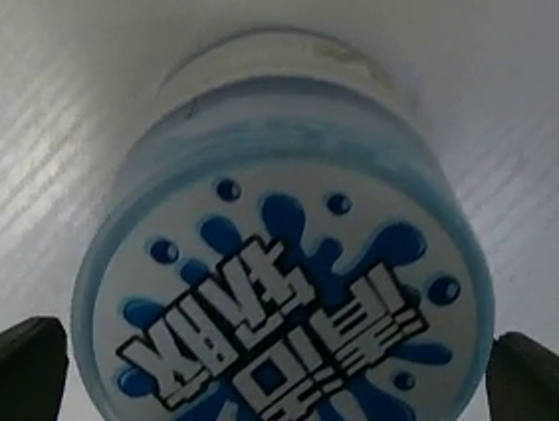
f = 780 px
the depth at pixel (119, 414)? Round it. 12 centimeters
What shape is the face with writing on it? Round
Is it more than 9 centimeters from the camera to pixel (310, 34)? Answer yes or no. yes
Could you estimate how far the spot at (284, 346) is from the camera? Round it. 12 centimeters
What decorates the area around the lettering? Blue splashes and droplets surround the lettering.
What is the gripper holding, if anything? Nothing
Camera distance of pixel (484, 227)? Round it. 18 centimeters
